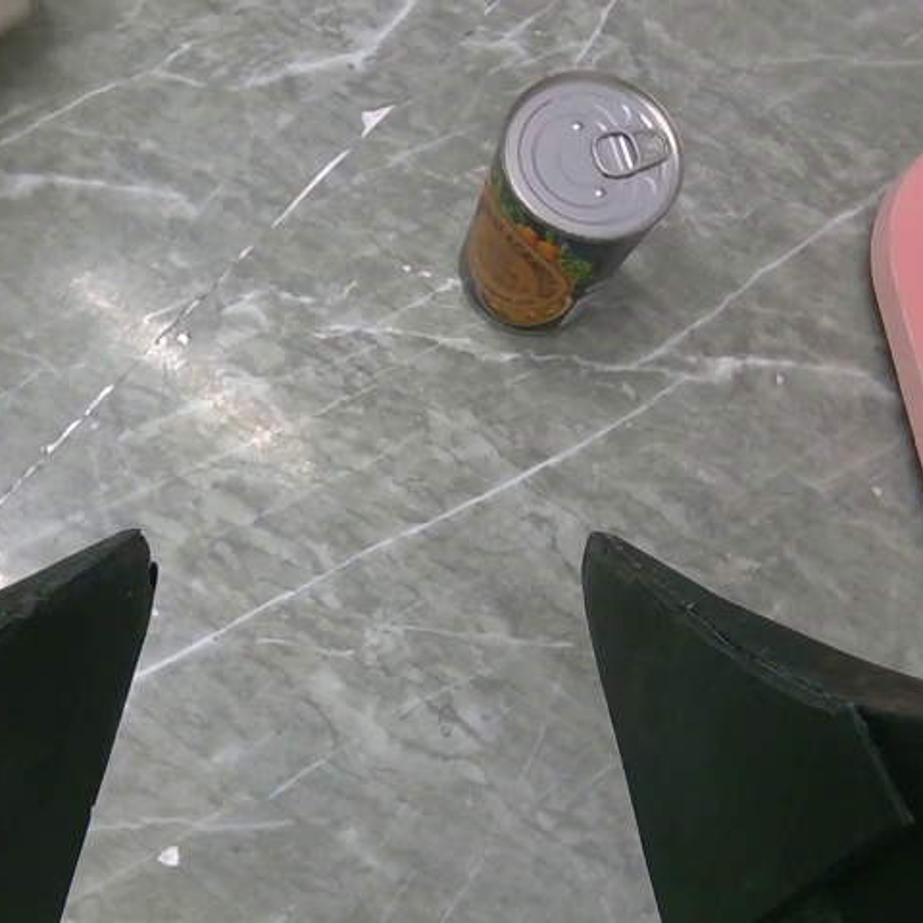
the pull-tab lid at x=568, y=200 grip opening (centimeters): 7.1
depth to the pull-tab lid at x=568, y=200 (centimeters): 29.5
